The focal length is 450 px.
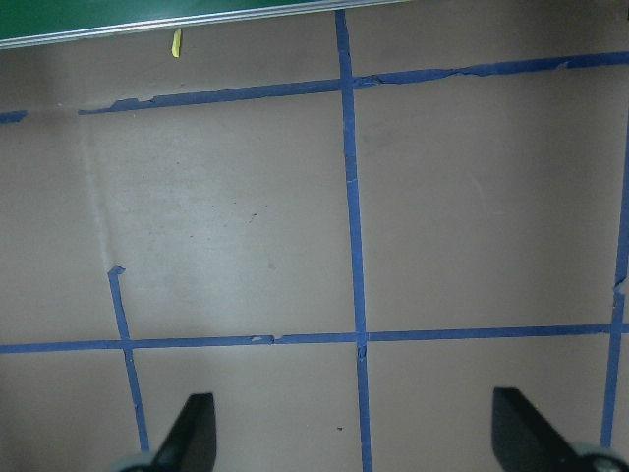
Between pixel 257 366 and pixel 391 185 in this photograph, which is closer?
pixel 391 185

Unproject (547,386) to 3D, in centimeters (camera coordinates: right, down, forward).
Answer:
(22.4, 14.8, 44.3)

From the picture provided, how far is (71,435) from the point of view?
50.9 cm

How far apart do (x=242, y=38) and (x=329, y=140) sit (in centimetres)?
11.4

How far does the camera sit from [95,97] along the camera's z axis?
415 mm

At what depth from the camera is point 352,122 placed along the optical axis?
39.9 centimetres

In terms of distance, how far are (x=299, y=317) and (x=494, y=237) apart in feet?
0.653

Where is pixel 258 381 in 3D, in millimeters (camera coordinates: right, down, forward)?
(-62, 151, 471)

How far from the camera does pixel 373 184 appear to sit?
1.348 feet

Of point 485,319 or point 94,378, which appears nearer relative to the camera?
point 485,319

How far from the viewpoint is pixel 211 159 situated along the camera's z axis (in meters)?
0.419

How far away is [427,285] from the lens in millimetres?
429

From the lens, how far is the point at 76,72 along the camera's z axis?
0.410 metres

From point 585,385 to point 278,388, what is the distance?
0.991ft

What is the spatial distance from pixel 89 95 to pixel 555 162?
420 mm

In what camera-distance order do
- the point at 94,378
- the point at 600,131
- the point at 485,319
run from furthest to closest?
the point at 94,378
the point at 485,319
the point at 600,131

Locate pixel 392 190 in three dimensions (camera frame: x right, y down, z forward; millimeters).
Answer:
(67, -41, 411)

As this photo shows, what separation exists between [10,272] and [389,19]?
44.4 cm

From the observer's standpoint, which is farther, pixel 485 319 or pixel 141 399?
pixel 141 399

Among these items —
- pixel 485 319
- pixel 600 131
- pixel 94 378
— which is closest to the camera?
pixel 600 131

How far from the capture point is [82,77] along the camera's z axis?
1.348 feet

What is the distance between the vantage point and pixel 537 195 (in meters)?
0.400

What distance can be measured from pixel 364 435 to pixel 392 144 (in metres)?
0.299
